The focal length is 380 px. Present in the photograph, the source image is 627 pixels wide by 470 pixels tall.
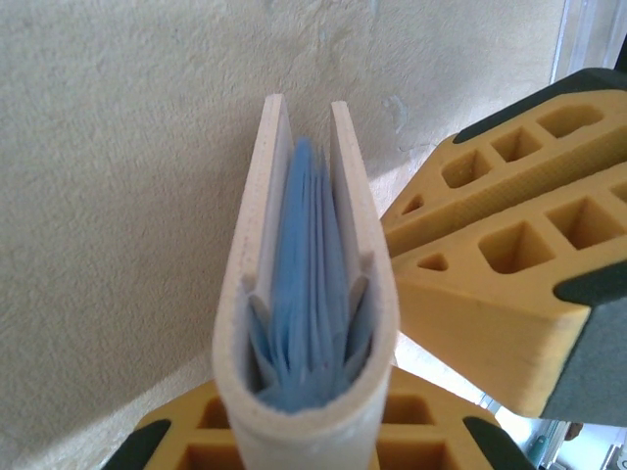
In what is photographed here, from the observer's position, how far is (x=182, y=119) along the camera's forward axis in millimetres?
78

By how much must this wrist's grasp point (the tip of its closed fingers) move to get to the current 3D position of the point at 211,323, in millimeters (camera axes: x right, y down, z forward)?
(-26, -11, 6)

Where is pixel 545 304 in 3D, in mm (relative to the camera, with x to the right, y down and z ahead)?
(37, 11, 59)

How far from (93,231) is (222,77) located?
0.134 feet

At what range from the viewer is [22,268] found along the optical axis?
67mm

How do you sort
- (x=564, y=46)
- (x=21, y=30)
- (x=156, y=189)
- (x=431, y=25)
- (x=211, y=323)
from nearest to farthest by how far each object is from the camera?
(x=21, y=30), (x=156, y=189), (x=211, y=323), (x=431, y=25), (x=564, y=46)

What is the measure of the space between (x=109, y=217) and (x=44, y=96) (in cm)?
2.3

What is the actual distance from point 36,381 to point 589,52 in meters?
0.316

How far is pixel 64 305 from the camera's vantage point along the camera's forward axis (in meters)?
0.073

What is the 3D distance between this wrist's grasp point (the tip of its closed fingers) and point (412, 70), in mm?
99

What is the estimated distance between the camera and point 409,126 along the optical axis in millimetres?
133

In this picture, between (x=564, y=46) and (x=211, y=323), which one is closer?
(x=211, y=323)

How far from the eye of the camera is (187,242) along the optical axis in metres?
0.087

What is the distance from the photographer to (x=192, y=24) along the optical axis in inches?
2.90

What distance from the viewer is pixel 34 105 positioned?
0.199 feet

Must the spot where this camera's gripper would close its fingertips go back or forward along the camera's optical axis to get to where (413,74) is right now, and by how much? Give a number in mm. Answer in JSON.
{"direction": "forward", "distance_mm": 32}

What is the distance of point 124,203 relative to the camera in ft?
0.247

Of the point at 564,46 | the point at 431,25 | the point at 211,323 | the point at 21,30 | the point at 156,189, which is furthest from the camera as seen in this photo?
the point at 564,46

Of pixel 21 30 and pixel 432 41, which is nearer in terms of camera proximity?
pixel 21 30

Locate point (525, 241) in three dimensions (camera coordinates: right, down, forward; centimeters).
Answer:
(4.1, 0.2, 7.1)

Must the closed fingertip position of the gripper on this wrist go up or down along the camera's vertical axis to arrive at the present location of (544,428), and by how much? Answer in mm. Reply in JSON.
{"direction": "down", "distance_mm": 315}

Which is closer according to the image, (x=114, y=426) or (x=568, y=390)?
(x=568, y=390)

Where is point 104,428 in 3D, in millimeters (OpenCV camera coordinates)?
(-47, 45, 87)

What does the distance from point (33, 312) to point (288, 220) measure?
5.0 cm

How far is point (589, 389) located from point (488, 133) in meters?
0.059

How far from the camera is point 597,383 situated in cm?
6.8
